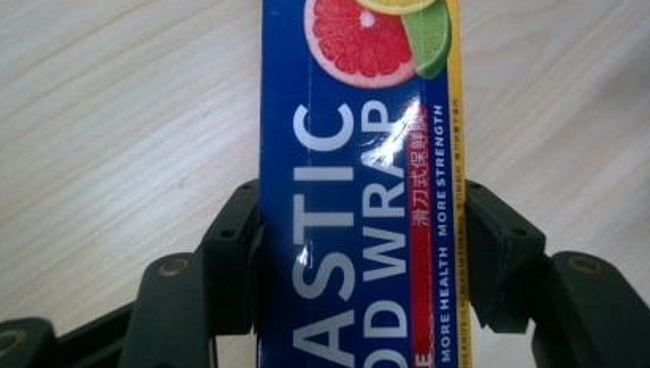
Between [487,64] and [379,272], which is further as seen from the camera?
[487,64]

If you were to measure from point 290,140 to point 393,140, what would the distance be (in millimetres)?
27

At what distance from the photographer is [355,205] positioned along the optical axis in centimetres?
8.7

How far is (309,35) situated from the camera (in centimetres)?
9.2

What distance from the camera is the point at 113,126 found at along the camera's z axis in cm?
16.2

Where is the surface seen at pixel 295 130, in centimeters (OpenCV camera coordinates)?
(-0.8, -1.4, 8.9)

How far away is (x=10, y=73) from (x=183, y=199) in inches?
3.67

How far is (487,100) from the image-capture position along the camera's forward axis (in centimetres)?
19.5

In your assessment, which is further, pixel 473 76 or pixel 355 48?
pixel 473 76

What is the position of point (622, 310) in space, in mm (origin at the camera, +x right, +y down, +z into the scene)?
(48, 20, 55)

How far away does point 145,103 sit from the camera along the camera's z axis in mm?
164

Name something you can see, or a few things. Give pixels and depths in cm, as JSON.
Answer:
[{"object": "long blue box", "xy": [357, 187], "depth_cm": 8.7}]

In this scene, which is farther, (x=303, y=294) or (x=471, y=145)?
(x=471, y=145)

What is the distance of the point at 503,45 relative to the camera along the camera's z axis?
0.639ft

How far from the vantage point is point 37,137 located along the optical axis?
0.16m

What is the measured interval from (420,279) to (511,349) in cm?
16.6

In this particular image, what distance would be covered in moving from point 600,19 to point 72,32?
288mm

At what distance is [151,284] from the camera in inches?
2.46
